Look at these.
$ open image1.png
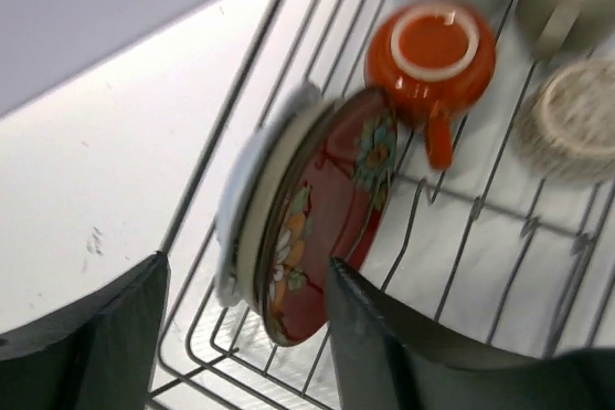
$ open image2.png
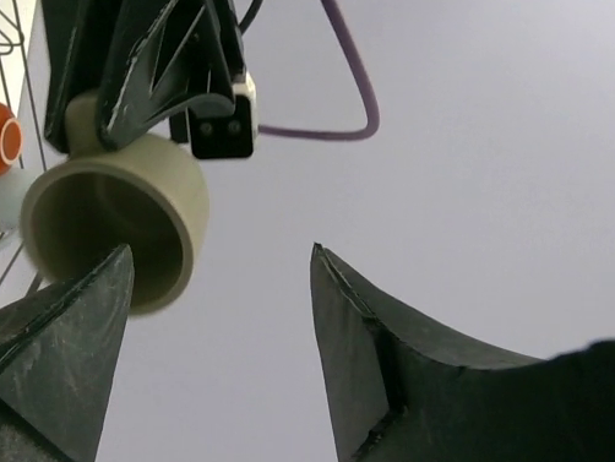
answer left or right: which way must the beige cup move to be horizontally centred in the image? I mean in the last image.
right
